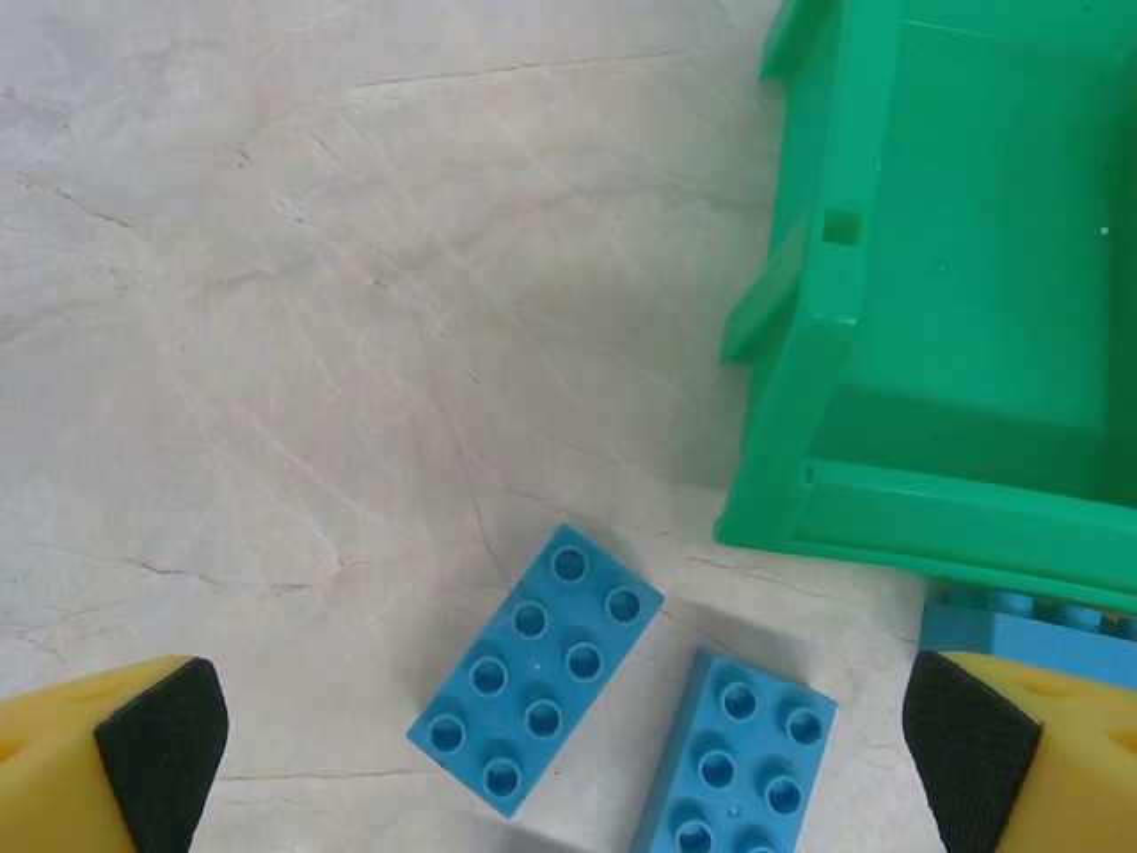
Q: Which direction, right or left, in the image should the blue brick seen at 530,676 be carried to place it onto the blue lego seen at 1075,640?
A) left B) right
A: B
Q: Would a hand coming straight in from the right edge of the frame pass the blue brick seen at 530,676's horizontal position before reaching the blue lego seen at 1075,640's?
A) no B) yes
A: A
